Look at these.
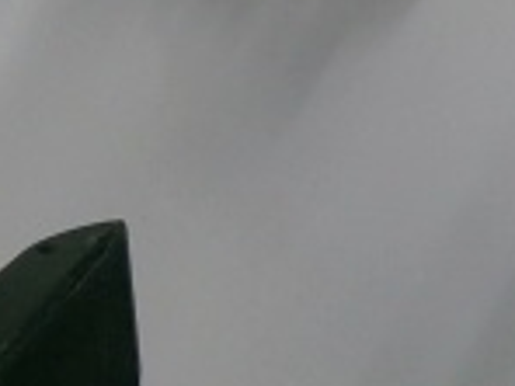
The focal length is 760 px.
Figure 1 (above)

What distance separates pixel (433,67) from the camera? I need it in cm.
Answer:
21.3
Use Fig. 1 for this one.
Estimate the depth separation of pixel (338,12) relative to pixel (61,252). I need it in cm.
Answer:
14.0
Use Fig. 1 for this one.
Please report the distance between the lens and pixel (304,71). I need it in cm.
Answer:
23.2
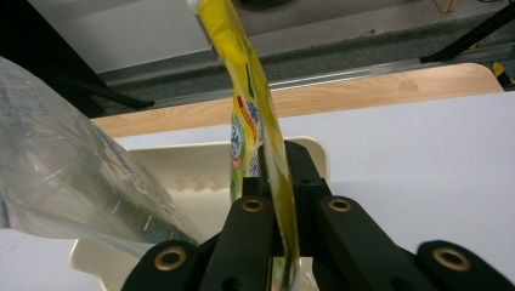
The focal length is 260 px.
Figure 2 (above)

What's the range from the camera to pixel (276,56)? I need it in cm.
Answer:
139.2
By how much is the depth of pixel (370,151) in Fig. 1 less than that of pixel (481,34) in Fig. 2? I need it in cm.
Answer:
73.0
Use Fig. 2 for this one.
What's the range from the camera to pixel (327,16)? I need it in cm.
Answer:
145.0
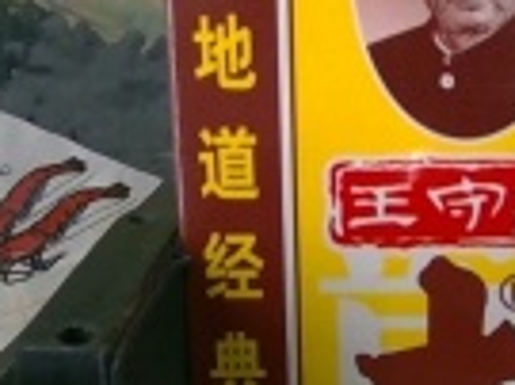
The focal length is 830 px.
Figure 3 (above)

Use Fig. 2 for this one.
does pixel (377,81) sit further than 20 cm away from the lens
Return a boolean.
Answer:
true
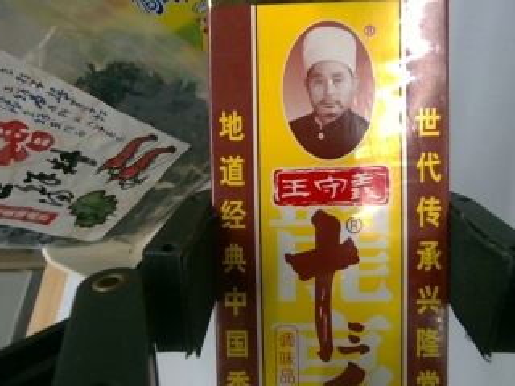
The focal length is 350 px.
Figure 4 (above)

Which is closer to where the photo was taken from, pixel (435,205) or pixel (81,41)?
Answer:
pixel (435,205)
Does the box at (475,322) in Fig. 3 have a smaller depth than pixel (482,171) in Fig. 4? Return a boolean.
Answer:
true
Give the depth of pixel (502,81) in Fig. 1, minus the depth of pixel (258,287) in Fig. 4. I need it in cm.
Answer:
12.2
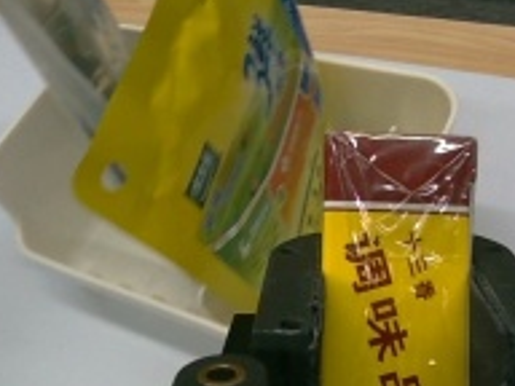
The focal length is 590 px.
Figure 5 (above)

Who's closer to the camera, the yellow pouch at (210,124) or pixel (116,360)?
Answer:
yellow pouch at (210,124)
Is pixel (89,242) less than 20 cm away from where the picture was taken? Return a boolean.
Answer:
false
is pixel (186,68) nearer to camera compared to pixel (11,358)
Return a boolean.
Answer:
true
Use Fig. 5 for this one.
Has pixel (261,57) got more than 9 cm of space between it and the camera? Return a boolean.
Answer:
true
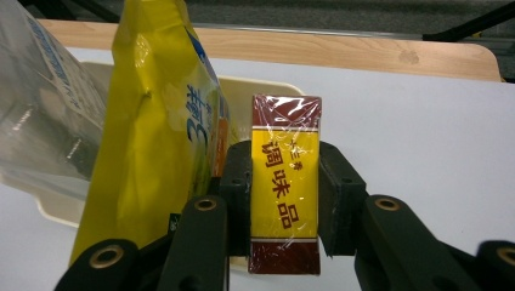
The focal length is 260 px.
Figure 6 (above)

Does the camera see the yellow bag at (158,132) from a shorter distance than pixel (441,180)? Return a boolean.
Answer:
true
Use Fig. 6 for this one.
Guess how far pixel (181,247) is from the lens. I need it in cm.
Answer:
5.5
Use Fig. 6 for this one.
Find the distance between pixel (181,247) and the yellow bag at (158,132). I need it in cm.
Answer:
4.4
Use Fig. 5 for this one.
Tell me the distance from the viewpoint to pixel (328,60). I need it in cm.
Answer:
30.4
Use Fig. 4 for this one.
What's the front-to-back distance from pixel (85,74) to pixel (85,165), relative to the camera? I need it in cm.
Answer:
3.1
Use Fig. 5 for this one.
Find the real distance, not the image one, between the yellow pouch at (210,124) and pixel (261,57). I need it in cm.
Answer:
4.1
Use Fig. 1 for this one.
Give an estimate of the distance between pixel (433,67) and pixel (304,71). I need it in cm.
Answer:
4.0
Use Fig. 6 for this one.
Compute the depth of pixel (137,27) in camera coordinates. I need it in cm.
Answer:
9.1
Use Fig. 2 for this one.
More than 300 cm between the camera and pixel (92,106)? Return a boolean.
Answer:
false
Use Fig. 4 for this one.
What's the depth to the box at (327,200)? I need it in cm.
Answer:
7.8
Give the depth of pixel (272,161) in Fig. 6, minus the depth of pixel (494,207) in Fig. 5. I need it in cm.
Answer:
-23.6
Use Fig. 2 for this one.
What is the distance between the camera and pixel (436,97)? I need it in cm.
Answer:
35.1
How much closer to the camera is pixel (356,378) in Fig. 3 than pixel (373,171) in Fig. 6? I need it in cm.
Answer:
18.8
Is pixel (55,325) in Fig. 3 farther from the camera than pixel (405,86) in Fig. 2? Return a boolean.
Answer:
false
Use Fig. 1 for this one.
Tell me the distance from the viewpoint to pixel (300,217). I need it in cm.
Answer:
21.8
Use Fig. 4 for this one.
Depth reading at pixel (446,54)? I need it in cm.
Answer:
7.2
